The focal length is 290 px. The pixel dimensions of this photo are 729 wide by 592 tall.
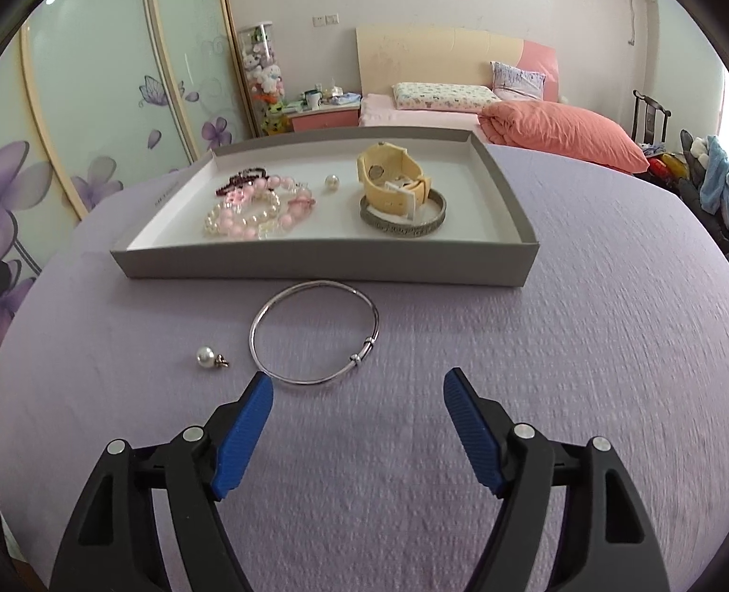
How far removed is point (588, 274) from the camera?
16.8 centimetres

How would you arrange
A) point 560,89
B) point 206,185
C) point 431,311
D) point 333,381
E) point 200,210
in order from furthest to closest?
point 560,89 > point 206,185 > point 200,210 > point 431,311 > point 333,381

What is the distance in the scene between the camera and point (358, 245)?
151 millimetres

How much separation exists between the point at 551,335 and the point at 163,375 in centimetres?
23.0

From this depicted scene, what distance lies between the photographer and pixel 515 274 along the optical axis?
15.4cm

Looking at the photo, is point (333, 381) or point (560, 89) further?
point (560, 89)

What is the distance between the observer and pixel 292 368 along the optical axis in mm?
142

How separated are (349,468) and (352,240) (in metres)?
0.110

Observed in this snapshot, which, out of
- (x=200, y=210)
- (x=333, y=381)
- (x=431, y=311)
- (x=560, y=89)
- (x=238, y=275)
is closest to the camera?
(x=333, y=381)

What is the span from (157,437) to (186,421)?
0.024 m

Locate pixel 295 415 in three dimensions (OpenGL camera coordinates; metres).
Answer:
(-0.032, -0.056, -0.126)

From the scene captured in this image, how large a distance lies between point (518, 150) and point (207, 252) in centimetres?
38.3

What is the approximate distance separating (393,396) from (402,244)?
2.97 inches

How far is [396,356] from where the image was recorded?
5.63 inches

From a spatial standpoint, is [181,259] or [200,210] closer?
[181,259]

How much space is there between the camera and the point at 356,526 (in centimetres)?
9.1

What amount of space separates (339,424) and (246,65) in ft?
7.198

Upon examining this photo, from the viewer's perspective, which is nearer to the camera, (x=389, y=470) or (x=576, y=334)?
(x=389, y=470)

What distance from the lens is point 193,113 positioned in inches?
46.52

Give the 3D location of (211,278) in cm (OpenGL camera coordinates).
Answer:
(-11.2, 1.3, -19.2)

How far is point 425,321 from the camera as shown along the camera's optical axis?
0.155m

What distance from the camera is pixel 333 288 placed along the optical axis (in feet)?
0.577

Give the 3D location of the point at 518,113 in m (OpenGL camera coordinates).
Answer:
(0.572, 0.671, -0.805)
